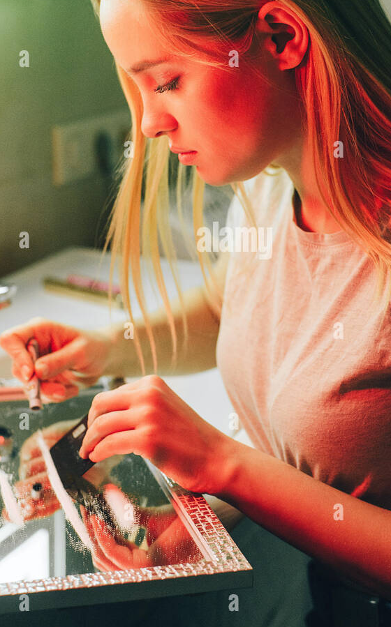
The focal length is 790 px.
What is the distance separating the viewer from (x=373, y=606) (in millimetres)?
633

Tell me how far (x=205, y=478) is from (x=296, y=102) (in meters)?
0.31

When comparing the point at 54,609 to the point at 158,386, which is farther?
the point at 158,386

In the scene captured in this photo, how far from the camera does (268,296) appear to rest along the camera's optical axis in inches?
29.8

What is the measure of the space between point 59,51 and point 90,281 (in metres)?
0.33

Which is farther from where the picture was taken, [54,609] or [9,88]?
[9,88]

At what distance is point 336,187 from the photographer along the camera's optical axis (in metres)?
0.64

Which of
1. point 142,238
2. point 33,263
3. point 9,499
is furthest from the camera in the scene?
point 33,263

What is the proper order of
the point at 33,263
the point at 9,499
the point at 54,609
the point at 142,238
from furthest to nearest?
the point at 33,263, the point at 142,238, the point at 9,499, the point at 54,609

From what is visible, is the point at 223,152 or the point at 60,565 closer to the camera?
the point at 60,565

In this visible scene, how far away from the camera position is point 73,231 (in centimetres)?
127

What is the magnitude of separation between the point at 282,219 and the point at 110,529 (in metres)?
0.34

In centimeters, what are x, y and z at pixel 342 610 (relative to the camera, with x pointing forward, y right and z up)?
(65, 12, -24)

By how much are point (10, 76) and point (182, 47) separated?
53 cm

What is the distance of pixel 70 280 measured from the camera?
1.12 meters

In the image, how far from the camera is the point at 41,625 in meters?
0.56

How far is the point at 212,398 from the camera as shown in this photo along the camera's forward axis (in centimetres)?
92

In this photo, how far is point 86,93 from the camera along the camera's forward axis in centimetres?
119

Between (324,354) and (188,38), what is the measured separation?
278 mm

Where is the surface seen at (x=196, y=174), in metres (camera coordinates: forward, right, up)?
(0.83, 0.00, 0.15)

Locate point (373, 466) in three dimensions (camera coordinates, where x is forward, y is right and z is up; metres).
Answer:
(0.65, 0.15, -0.13)

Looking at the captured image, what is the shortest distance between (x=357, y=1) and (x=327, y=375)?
0.30m

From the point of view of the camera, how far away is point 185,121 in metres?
0.64
